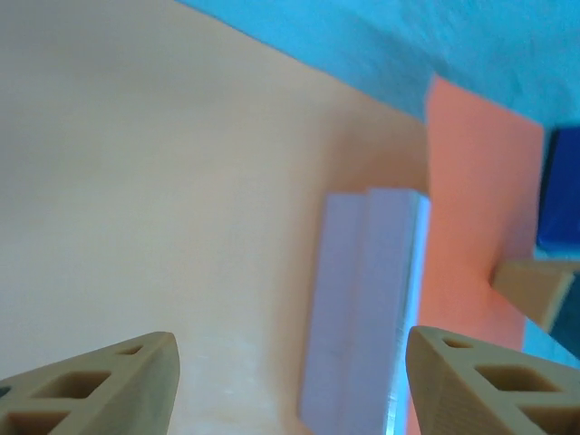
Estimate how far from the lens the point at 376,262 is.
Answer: 183mm.
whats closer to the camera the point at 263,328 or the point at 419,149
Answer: The point at 263,328.
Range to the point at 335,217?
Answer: 216mm.
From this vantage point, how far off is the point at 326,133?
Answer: 224mm.
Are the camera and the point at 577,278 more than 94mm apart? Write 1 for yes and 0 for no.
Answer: 1
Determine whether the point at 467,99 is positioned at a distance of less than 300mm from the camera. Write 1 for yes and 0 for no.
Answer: 1
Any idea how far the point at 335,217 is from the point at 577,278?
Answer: 133mm.
